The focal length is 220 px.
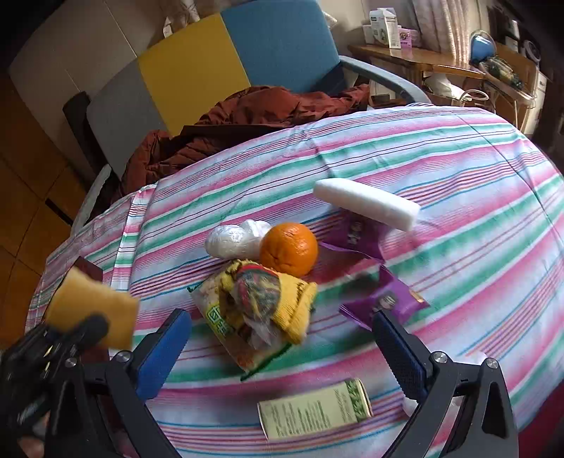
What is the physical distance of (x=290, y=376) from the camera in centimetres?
15.3

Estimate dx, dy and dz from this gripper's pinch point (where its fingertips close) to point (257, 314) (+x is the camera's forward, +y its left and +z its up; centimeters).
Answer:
(-0.2, 1.6, -0.5)

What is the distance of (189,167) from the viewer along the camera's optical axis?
0.359 metres

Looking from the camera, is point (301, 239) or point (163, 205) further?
point (163, 205)

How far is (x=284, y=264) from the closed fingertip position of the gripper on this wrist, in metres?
0.045

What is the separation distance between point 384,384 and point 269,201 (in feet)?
0.743

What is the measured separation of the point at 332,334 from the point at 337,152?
0.771ft

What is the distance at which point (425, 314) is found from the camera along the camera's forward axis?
0.147m

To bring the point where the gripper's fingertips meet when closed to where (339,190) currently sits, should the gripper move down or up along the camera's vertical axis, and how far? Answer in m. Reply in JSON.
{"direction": "up", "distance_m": 0.087}

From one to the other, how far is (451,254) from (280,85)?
81.2cm

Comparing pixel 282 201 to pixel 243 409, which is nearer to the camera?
pixel 243 409

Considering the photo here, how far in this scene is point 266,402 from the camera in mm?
119

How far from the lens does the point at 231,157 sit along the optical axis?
13.06 inches

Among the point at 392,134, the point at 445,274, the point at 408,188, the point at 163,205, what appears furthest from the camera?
the point at 163,205

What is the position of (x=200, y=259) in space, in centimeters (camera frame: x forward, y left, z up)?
(23.8, 9.2, -1.5)

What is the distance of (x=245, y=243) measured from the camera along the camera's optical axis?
0.197 meters

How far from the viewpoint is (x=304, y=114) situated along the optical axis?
369mm

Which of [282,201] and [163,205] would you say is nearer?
[282,201]

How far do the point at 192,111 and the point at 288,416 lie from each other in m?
0.936

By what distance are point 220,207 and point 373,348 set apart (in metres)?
0.239

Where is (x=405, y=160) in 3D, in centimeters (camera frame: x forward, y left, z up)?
(23.9, -16.7, 11.5)

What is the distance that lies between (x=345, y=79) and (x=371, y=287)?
0.874 metres

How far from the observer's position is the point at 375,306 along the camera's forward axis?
13.7 centimetres

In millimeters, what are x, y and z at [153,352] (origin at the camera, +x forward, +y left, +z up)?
(69, 52, -43)

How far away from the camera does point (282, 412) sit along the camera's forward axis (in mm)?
113

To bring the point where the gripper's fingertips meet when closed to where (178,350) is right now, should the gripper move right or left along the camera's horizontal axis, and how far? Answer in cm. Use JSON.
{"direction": "left", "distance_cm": 5.3}

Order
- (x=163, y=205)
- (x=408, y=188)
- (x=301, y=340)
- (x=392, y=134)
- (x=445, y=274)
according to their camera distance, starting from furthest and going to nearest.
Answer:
(x=163, y=205) → (x=392, y=134) → (x=408, y=188) → (x=445, y=274) → (x=301, y=340)
